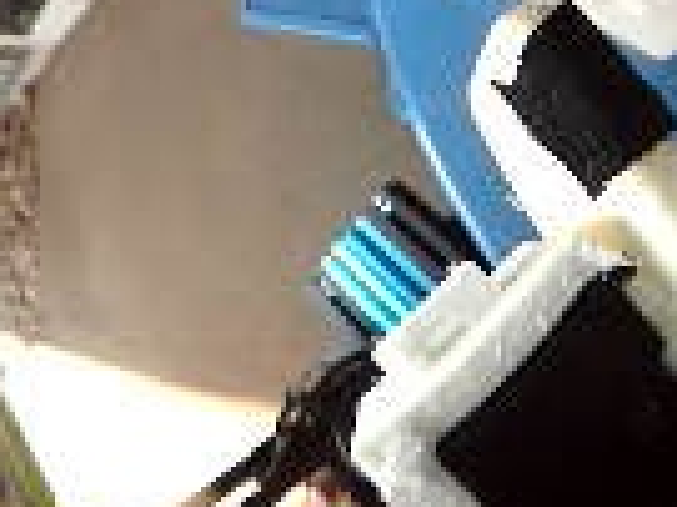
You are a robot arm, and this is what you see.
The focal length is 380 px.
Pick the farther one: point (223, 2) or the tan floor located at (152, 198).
The tan floor located at (152, 198)
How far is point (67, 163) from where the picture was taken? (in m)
About 2.466 metres
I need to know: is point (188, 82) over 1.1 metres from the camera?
Yes
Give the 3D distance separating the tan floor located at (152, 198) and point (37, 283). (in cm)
About 296.1 centimetres
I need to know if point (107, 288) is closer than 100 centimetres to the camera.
No
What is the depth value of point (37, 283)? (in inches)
About 138.7 inches
